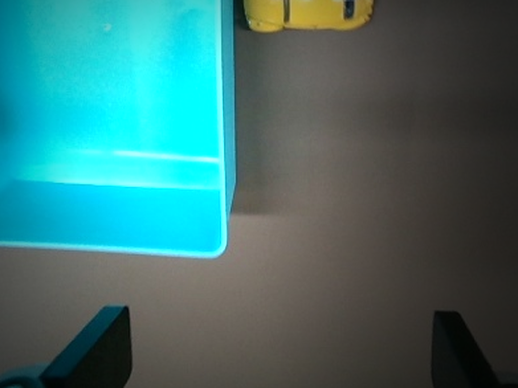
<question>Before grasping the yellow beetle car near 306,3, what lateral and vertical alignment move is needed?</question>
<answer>Right by 4 mm; up by 154 mm.</answer>
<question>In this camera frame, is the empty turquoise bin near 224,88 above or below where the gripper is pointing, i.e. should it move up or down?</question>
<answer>Up.</answer>
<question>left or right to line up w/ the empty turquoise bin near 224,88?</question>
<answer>Left.</answer>
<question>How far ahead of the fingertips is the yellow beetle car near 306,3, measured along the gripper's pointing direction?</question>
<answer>About 259 mm.</answer>
